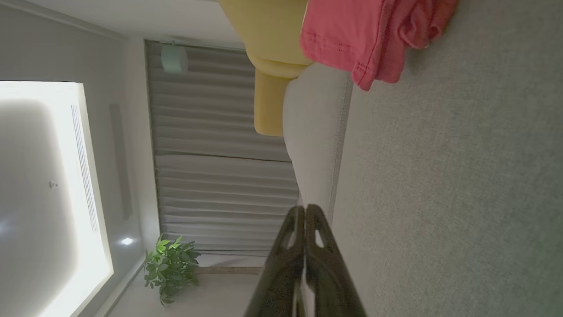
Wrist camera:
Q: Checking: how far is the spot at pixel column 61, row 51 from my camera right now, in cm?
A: It's 271.8cm away.
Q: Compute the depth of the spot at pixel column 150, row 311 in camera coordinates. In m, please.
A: Depth: 3.006m.
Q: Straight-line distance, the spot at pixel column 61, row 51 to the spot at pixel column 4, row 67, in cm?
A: Estimated: 75.1cm.
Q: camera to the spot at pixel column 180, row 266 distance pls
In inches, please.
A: Its depth is about 133.1in.
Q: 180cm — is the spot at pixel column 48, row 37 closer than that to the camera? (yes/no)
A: No
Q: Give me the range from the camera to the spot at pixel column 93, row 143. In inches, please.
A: Roughly 123.9in.
